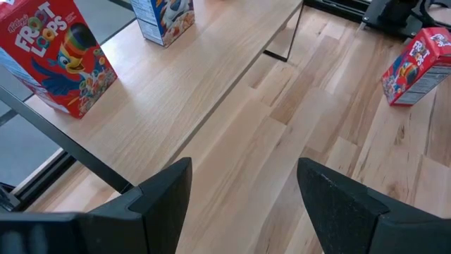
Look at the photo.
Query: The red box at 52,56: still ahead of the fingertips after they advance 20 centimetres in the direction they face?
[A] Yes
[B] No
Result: B
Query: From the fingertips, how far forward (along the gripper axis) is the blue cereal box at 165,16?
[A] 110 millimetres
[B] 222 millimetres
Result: B
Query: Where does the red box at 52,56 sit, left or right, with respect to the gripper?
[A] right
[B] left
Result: B
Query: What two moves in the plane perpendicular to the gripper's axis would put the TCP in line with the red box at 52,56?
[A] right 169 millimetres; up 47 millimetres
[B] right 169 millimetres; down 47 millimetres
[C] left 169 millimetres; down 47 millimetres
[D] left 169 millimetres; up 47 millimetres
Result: D
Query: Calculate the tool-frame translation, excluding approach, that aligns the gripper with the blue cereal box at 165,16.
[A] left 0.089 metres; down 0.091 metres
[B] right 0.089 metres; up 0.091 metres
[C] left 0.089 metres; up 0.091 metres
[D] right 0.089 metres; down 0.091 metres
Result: C
